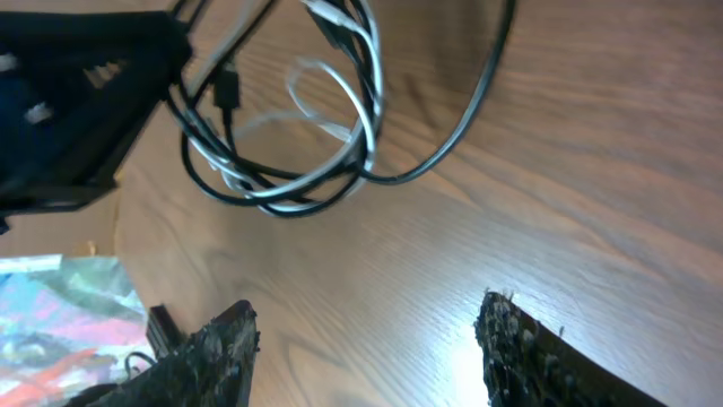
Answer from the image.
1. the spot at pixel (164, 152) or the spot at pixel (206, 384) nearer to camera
The nearer one is the spot at pixel (206, 384).
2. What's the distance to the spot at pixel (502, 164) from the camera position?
About 23.6 centimeters from the camera.
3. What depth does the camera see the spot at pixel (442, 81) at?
It's 26.8 centimeters away.
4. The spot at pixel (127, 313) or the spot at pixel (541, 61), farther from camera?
I think the spot at pixel (127, 313).
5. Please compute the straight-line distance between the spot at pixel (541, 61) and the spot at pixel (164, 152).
I get 64.7 centimeters.
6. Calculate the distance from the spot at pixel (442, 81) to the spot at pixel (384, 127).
I get 6.0 centimeters.
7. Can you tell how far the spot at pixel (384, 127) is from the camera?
30.5 centimeters.
